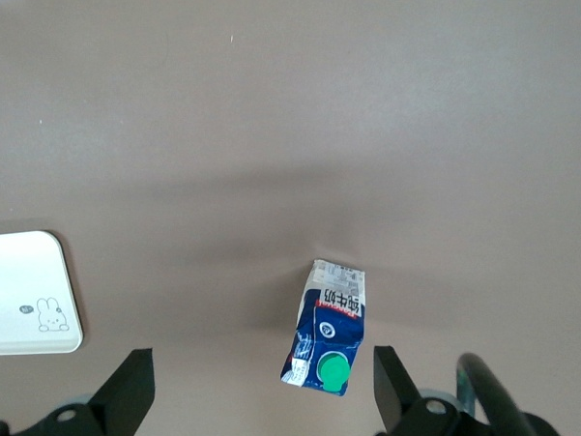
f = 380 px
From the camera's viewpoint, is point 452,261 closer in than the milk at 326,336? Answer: no
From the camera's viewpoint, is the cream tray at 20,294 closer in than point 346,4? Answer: no
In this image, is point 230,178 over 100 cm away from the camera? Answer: no
